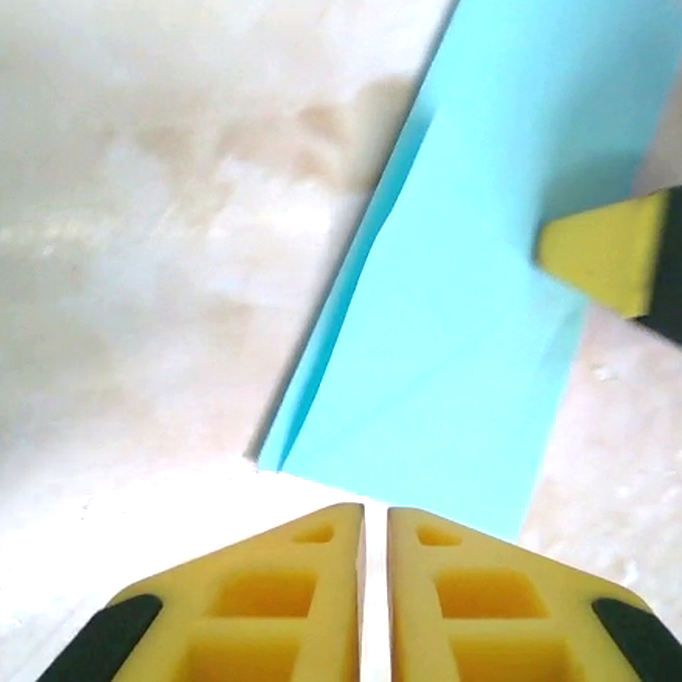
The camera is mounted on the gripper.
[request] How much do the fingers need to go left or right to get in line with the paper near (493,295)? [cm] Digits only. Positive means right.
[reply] 3.4
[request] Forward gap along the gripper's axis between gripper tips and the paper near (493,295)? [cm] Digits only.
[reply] 9.5
